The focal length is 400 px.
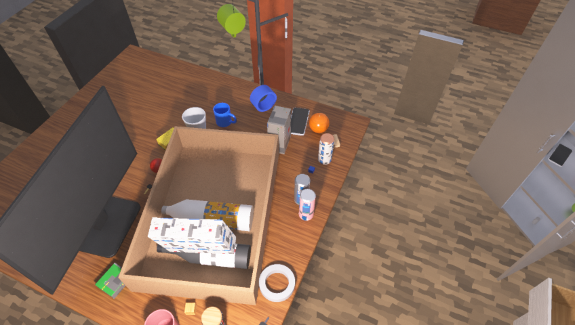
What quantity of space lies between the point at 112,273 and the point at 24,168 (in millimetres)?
641

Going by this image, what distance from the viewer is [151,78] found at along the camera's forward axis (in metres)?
1.859

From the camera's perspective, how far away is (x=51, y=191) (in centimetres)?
108.9

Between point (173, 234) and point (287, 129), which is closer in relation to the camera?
point (173, 234)

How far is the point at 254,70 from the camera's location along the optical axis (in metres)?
2.706

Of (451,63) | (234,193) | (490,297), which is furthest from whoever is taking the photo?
(451,63)

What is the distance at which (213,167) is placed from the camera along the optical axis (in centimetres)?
154.6

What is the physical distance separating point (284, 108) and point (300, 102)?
0.271m

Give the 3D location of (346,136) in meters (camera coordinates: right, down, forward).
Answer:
(0.247, -0.109, 1.647)

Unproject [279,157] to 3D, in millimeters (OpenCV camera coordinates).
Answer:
(-34, -20, 1580)

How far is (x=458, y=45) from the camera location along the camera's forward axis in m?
2.395

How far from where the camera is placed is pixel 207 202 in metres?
1.356

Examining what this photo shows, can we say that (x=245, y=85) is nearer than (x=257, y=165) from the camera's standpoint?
No

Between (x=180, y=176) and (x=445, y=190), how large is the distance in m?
1.814

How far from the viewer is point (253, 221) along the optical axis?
1405 mm

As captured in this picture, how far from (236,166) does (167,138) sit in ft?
1.006

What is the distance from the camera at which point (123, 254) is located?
1331 mm
